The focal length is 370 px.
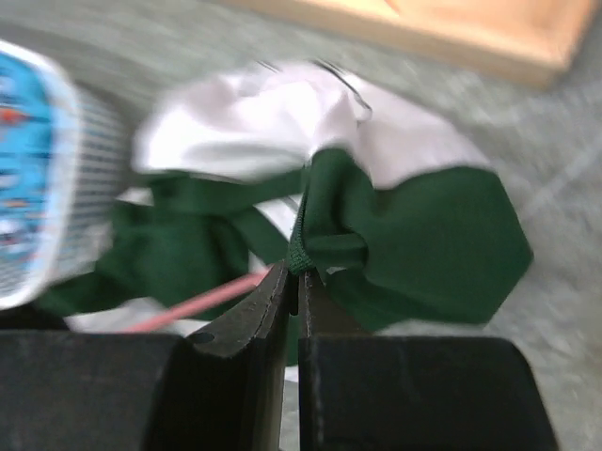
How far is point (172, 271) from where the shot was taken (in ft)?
0.925

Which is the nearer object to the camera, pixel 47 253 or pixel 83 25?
pixel 47 253

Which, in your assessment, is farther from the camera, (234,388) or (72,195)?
(72,195)

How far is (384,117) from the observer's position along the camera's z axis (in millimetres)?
281

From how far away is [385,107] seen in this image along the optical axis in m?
0.287

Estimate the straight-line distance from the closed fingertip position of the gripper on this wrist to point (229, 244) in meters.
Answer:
0.142

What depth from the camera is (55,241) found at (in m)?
0.321

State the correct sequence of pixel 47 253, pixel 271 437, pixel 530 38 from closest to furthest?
pixel 271 437 < pixel 530 38 < pixel 47 253

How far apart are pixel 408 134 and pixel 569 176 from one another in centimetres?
12.5

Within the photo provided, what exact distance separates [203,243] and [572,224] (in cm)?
27.6

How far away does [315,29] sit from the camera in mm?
324

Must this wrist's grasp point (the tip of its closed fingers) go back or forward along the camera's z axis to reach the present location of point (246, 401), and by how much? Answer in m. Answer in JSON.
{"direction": "back", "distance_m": 0.093}

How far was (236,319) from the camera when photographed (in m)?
0.086

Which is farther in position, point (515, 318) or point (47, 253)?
point (47, 253)

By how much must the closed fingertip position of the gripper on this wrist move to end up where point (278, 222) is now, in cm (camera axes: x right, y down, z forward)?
(-1.5, -1.9, 11.1)

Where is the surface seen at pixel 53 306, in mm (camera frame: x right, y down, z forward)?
(-201, 66, 288)

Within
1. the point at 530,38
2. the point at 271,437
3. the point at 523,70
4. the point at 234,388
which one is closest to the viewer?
the point at 234,388

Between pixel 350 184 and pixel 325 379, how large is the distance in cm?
16.9

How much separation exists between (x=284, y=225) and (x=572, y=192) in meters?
0.215

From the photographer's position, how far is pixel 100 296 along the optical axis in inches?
12.20

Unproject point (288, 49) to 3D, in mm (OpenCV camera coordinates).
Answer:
(-18, -158, 333)

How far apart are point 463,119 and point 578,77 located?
3.22 inches

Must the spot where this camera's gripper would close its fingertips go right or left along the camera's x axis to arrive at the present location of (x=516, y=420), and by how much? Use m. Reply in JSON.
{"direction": "right", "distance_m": 0.022}

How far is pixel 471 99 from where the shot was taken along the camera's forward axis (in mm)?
289

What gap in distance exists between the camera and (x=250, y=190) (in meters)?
0.266

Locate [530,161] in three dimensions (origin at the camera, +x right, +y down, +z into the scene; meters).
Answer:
(0.169, -0.048, 0.279)

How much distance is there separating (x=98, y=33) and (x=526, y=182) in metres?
0.449
